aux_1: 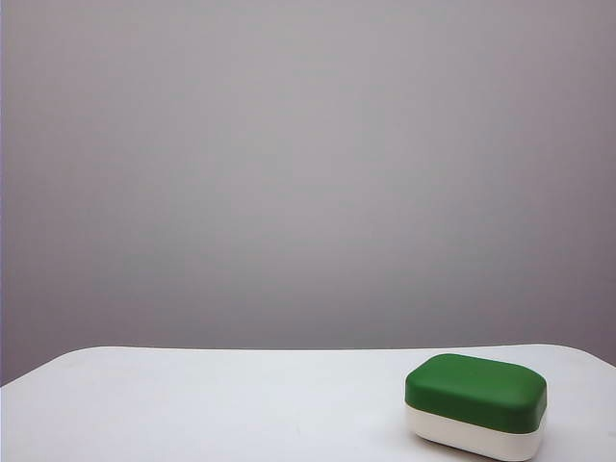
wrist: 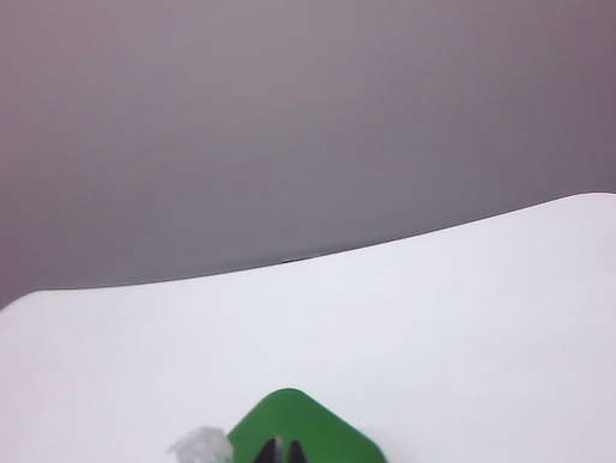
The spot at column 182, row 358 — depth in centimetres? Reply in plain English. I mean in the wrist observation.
Roughly 49.7 cm from the viewpoint.

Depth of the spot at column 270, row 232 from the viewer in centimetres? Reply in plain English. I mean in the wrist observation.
That's 95.7 cm.

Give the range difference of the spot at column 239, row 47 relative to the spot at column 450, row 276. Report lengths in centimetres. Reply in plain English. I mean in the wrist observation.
It's 27.3 cm farther away.

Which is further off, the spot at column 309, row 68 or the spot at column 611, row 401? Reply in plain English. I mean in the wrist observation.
I think the spot at column 309, row 68.

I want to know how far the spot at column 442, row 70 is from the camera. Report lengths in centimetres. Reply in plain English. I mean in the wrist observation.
The depth is 68.1 cm.

